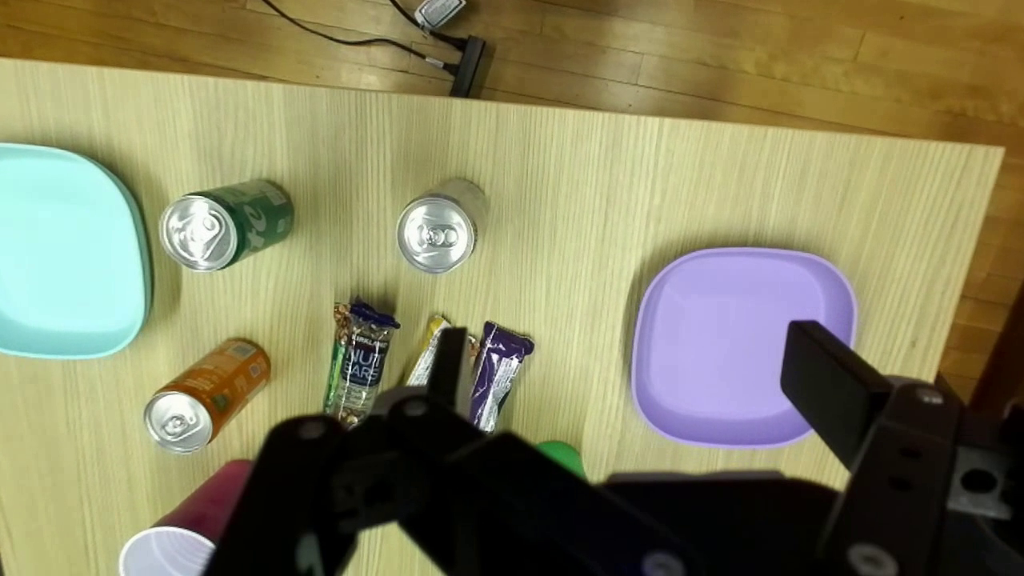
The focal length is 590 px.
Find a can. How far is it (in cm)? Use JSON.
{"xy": [226, 222], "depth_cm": 40.5}
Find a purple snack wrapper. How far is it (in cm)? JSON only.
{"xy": [506, 346], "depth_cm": 52.2}
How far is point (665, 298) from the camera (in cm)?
51.6
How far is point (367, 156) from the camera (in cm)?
48.9
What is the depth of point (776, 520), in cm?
8.7
